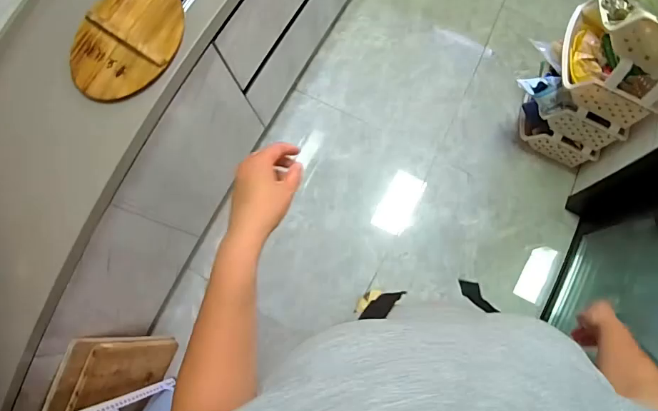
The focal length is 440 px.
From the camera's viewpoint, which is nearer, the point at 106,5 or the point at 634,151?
the point at 106,5

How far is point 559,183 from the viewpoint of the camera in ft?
4.900

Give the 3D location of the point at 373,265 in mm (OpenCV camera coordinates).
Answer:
(150, 202, 1476)

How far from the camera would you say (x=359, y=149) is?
1558mm

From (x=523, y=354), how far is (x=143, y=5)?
965mm

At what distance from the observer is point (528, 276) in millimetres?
3359

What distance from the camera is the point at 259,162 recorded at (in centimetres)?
52.0

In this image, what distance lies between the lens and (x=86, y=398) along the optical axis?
1.007 meters

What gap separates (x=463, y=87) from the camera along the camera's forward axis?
158.2 centimetres

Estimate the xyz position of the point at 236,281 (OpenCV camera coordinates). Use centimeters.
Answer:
(-9.5, 8.0, 44.2)

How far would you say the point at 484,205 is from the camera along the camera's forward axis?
1.476 meters

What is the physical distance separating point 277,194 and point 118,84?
21.50 inches

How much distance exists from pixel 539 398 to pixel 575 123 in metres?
1.200

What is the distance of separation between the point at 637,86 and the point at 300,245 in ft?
3.920

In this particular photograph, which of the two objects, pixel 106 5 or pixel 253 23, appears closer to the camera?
pixel 106 5

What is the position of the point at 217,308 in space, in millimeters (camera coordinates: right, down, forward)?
(-114, 108, 434)

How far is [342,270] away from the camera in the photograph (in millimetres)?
1466

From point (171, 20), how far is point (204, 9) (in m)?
0.077

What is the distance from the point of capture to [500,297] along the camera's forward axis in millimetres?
1494

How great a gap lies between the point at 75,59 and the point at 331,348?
0.904 m
